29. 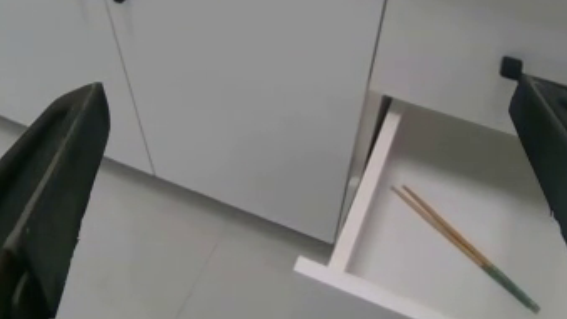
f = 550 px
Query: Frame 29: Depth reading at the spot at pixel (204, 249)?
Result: 1.075m
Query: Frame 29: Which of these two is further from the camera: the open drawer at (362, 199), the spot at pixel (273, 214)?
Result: the spot at pixel (273, 214)
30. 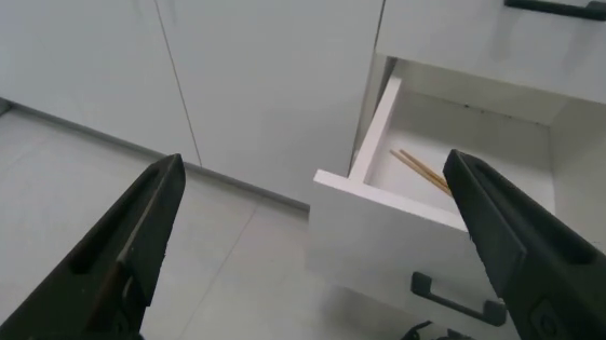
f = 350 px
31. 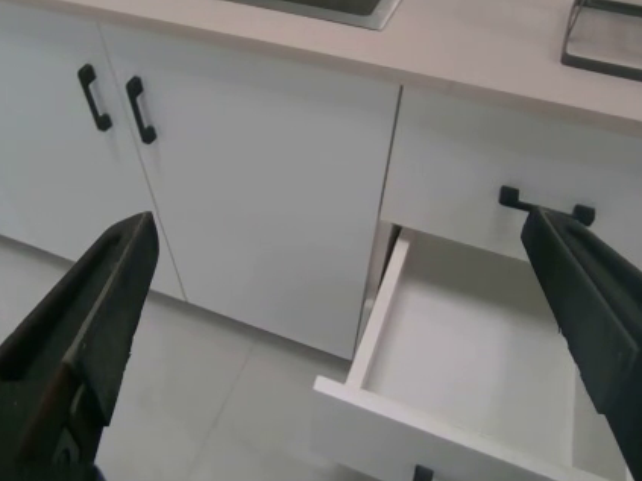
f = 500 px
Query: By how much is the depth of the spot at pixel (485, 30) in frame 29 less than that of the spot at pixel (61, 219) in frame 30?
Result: 0.331m
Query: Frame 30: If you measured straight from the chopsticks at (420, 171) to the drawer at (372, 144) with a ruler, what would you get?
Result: 0.186m
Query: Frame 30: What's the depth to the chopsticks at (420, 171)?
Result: 0.580m
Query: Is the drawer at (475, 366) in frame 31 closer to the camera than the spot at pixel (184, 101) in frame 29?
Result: yes
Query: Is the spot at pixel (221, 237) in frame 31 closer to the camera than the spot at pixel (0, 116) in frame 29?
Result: yes
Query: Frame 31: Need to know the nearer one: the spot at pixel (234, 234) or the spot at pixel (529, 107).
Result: the spot at pixel (529, 107)
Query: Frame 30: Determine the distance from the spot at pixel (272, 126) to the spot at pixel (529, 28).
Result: 0.418m
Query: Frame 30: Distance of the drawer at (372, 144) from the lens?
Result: 0.430m
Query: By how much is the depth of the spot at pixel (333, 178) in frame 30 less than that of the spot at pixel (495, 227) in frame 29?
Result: 0.403m
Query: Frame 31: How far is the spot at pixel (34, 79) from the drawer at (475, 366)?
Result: 0.731m
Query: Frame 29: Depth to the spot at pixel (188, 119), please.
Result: 0.860m
